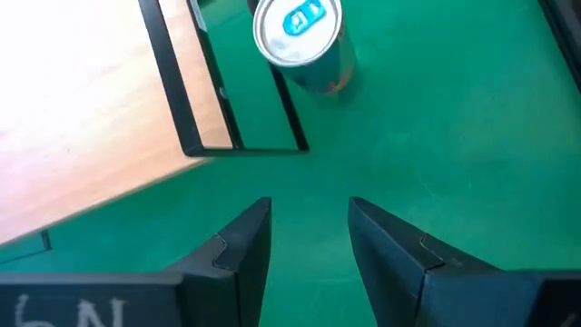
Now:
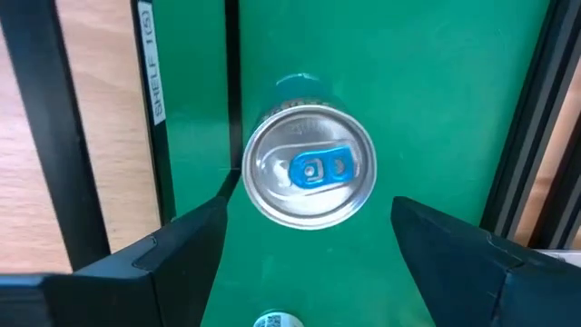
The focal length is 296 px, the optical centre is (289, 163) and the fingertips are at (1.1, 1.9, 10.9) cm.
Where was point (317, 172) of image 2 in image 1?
[301, 19]
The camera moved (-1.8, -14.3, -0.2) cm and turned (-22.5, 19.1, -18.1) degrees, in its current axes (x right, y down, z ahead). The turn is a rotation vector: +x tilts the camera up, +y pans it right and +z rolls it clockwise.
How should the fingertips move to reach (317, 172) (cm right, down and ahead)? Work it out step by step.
In image 1: (301, 19)
Lens distortion: small
Corrected for the turn = (301, 19) rotated by (22.5, -19.1, 18.1) degrees = (272, -176)
Shift in y = -176 - 172 = -348 px
Pixels from centre = -176 - 163 = -339 px
Depth = (focal length × move down - pixels from centre × move ahead) / shift = (296 × (-14.3) - (-339) × (-0.2)) / (-348) = (-4232.8 - 67.8) / (-348) = -4300.6 / (-348) = 12.4 cm
Right of the camera = (x - centre x) × depth / focal length = (317 - 289) × 12.4 / 296 = 1.2 cm
Down from the camera = (y - centre y) × depth / focal length = (172 - 163) × 12.4 / 296 = 0.4 cm
From the fingertips = (right, down, depth) - fingertips = (1.2, 0.4, 12.4) - (1.1, 1.9, 10.9) = (0.1, -1.5, 1.5) cm
Between the fingers? no
